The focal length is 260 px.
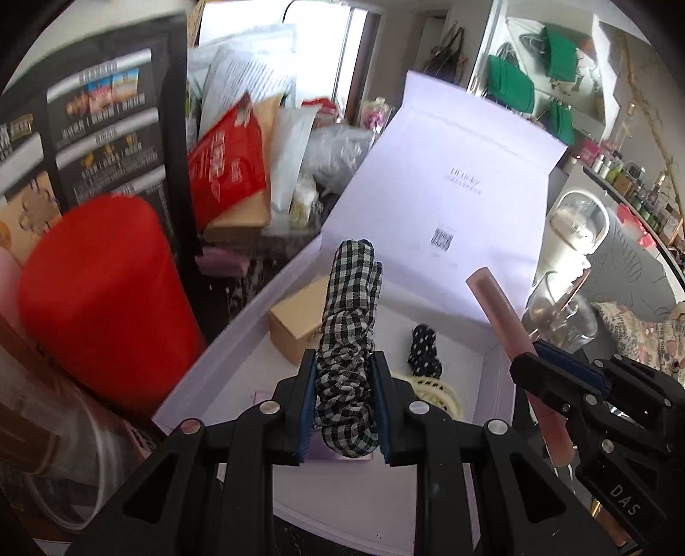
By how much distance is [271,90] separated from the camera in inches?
11.20

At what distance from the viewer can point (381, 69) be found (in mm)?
2401

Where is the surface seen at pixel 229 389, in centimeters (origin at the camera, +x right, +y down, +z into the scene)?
(-9.2, 8.2, 19.0)

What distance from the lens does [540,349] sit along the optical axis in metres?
0.110

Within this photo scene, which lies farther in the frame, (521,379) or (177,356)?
(177,356)

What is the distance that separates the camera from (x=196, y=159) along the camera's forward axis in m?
0.235

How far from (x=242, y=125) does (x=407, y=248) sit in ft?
0.699

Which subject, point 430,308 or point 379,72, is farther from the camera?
point 379,72

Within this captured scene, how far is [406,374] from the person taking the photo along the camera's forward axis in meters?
0.229

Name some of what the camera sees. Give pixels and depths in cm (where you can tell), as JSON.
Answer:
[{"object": "dotted black scrunchie", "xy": [422, 350], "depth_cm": 22.7}, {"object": "black-and-white checked scrunchie", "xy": [349, 341], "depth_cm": 10.7}, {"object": "small tan carton", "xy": [295, 321], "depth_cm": 19.5}, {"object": "open white box", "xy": [240, 341], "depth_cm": 18.8}, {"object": "pale yellow clip", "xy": [432, 391], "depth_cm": 18.1}, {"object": "red canister", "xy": [103, 308]}]

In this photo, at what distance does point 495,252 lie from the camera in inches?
9.17

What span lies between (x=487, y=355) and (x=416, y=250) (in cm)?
14.1

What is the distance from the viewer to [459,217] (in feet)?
0.800

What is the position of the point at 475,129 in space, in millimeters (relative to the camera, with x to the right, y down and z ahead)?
(175, -208, 263)

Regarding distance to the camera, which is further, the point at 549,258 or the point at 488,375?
the point at 549,258

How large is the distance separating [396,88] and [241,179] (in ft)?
10.436

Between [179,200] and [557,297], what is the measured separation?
0.394m

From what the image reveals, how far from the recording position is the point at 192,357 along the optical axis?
0.505 feet
